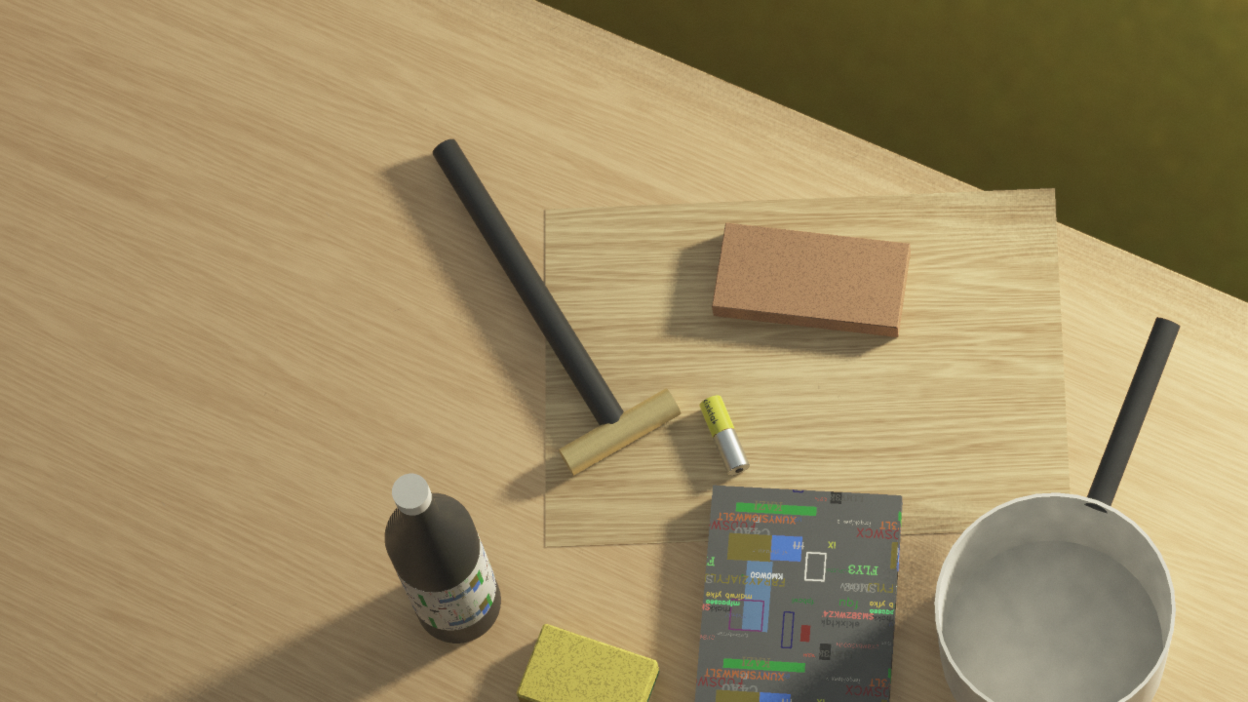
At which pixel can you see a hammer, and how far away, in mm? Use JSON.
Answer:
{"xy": [555, 327], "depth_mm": 3456}

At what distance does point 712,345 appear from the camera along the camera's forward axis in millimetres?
3464

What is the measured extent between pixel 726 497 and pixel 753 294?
191 mm

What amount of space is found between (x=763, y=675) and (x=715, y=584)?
92mm

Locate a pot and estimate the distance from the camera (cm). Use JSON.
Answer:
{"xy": [1063, 585], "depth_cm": 335.2}

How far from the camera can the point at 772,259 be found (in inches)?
136.30

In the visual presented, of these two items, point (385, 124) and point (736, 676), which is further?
point (385, 124)

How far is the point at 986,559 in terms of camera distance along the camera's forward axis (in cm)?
336.0

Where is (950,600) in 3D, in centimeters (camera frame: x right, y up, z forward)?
(28.1, -21.5, 333.8)

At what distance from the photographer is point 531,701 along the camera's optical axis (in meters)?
3.336

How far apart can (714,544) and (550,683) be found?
0.188m

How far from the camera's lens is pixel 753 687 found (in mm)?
3323

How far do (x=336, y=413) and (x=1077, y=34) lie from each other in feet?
2.679

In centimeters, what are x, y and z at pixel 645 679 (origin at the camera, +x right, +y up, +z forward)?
(1.9, -28.2, 333.2)

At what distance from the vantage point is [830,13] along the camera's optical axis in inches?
155.53

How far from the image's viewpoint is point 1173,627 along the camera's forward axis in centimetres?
321.5

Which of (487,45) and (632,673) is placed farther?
(487,45)

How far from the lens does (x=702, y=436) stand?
343.4 centimetres
